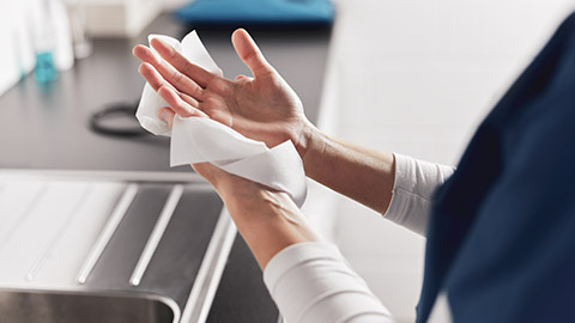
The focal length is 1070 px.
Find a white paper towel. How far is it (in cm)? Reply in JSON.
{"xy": [222, 136], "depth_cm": 103.6}
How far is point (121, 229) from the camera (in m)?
1.154
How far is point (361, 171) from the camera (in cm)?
111.4
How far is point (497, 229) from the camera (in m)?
0.781
